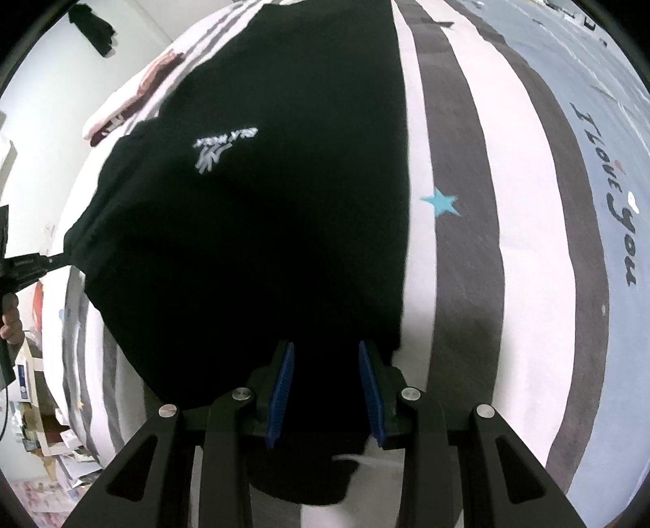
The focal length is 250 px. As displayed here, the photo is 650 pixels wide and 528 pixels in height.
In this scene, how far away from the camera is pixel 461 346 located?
0.389 feet

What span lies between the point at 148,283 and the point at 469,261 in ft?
0.728

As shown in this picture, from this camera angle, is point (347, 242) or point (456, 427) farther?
point (347, 242)

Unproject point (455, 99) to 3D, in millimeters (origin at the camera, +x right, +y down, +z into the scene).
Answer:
(108, -153, 150)

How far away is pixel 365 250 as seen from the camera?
13.5 cm

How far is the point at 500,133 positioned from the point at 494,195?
6.6cm

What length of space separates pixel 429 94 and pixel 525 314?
0.601 feet

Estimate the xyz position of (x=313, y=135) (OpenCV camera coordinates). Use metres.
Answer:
(-0.009, -0.100, 0.153)

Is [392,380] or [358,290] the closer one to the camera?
[392,380]

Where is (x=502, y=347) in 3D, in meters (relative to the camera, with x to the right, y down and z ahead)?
(0.101, 0.039, 0.114)

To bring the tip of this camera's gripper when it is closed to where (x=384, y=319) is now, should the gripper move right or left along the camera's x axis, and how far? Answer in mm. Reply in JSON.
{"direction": "right", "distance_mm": 28}

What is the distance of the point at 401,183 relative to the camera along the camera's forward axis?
14.0 cm

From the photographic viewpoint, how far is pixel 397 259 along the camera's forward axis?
132 millimetres

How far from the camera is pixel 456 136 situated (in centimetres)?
14.3

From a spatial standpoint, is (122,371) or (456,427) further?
(122,371)

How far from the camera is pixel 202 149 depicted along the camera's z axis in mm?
172

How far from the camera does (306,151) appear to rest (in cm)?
15.1

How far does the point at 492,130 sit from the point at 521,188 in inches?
2.15

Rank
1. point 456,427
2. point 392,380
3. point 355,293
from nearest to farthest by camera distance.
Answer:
1. point 456,427
2. point 392,380
3. point 355,293

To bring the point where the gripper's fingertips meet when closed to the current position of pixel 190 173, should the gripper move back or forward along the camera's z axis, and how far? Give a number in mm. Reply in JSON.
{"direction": "forward", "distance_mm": 39}

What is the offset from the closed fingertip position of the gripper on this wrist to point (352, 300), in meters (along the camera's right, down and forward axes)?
(0.012, -0.026, 0.001)

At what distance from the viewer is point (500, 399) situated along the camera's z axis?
0.107 metres

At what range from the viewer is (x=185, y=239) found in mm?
154

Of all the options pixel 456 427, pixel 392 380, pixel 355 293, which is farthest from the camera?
pixel 355 293

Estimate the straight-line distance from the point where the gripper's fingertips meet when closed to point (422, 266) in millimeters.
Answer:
67

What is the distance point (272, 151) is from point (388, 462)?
8.24 inches

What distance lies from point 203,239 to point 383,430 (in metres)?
0.152
